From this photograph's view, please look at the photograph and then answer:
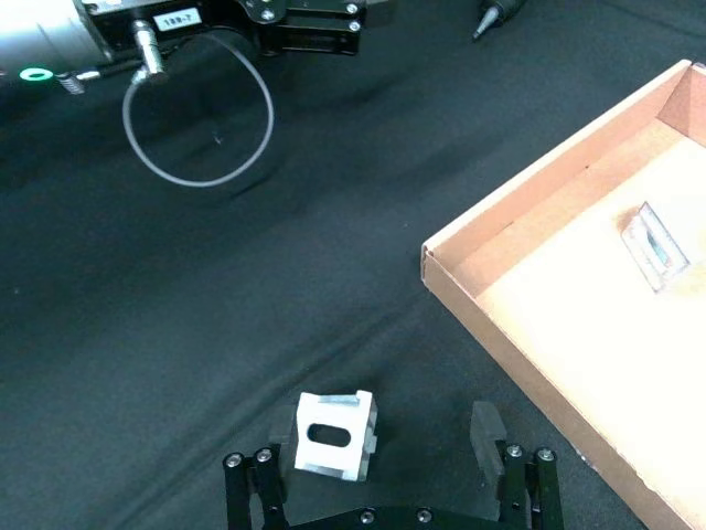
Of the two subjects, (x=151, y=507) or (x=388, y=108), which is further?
(x=388, y=108)

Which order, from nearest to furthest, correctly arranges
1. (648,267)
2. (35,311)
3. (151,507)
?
(151,507)
(648,267)
(35,311)

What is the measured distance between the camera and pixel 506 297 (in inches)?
9.29

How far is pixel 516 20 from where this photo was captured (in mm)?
340

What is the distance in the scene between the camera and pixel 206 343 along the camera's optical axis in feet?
0.79

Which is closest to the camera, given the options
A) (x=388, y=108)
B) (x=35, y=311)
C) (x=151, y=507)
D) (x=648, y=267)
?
(x=151, y=507)

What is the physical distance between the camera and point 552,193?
0.863 ft

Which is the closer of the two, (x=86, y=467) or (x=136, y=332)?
(x=86, y=467)

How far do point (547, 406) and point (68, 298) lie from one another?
0.897 ft

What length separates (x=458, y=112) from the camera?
11.91 inches

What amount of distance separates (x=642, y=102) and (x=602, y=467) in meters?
0.20

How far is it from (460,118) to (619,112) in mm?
96

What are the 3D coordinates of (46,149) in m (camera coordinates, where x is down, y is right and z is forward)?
(-0.087, -0.228, 0.321)

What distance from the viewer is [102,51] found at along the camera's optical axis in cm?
20.9

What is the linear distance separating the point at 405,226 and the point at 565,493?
15.7 centimetres

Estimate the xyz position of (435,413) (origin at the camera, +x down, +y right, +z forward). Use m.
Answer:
(0.072, 0.041, 0.213)

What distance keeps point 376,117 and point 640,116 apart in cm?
16.5

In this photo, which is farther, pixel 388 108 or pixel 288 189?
pixel 388 108

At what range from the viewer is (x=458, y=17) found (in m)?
0.35

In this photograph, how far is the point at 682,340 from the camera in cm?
21.7

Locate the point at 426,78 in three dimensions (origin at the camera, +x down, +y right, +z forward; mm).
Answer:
(-138, 55, 320)

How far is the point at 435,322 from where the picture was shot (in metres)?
0.23

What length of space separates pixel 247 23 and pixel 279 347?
16.6cm
